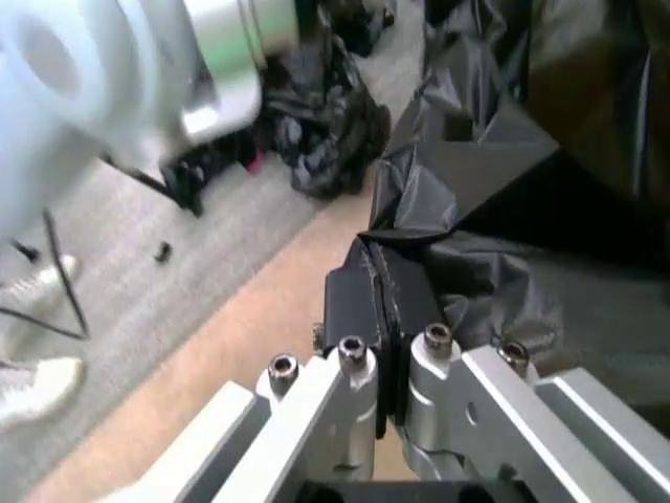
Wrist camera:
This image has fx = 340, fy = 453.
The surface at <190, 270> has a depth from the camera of 84.0 centimeters.
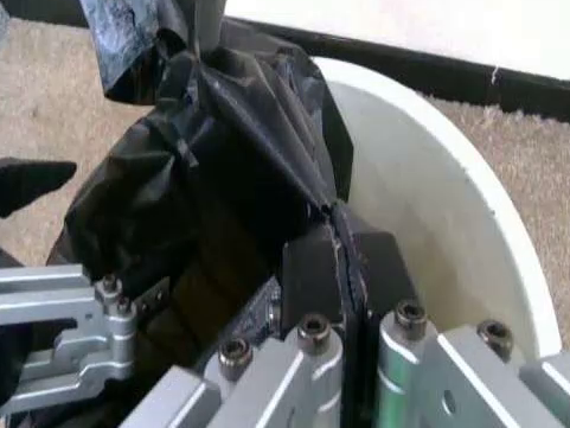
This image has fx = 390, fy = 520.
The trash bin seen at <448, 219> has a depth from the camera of 23.2 centimeters.
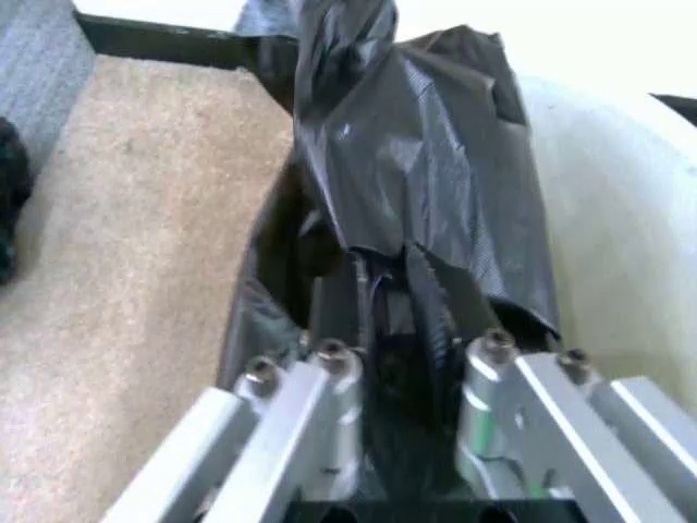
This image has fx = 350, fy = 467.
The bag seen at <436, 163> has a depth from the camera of 15.1 centimeters.
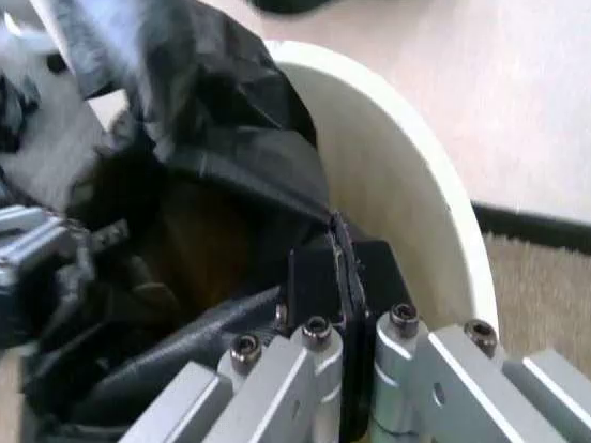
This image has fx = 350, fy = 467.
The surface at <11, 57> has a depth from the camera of 115.1 centimeters.
